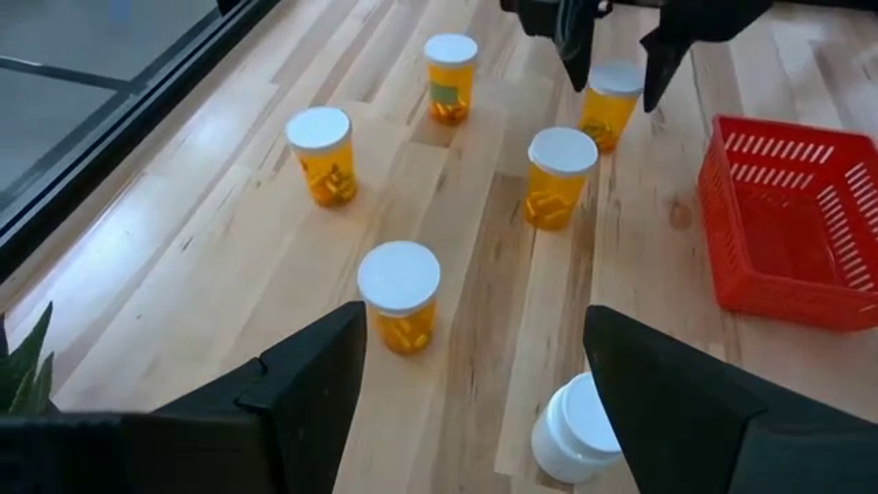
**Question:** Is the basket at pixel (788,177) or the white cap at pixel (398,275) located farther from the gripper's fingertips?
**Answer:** The basket.

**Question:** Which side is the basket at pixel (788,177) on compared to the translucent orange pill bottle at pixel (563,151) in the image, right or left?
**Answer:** Right.

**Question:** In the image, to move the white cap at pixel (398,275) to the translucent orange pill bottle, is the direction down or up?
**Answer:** Up.

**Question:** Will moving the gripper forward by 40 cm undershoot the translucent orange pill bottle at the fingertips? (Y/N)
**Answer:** N.

